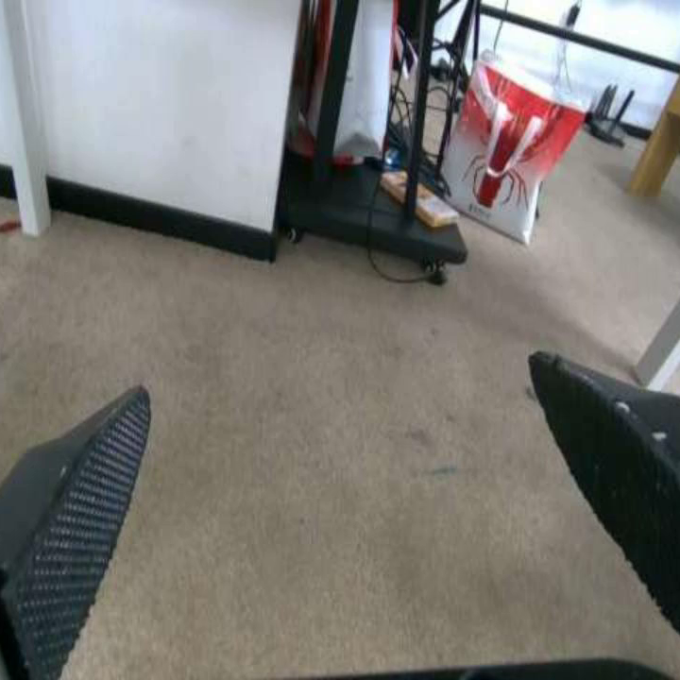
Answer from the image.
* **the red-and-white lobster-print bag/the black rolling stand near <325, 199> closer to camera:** black rolling stand
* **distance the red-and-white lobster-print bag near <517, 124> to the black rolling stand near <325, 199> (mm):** 567
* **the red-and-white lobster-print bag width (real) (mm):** 258
